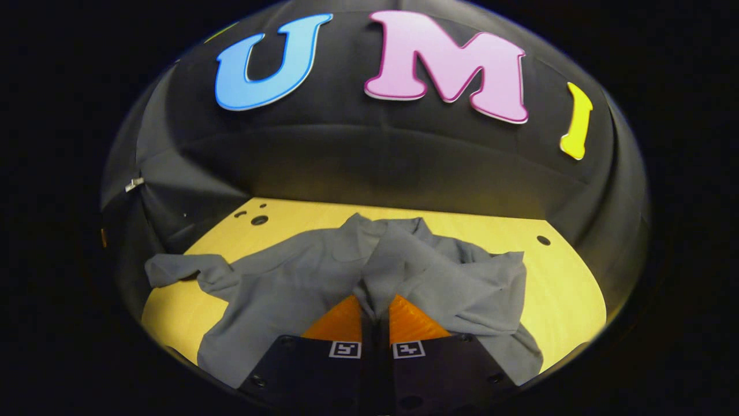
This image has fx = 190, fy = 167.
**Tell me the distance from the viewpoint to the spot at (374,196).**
504 millimetres

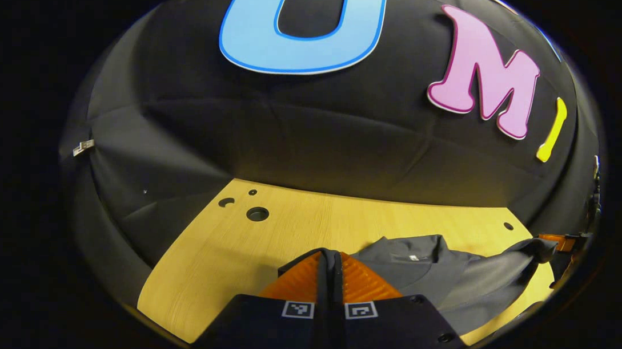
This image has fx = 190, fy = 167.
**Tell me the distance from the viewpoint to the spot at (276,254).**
309 millimetres

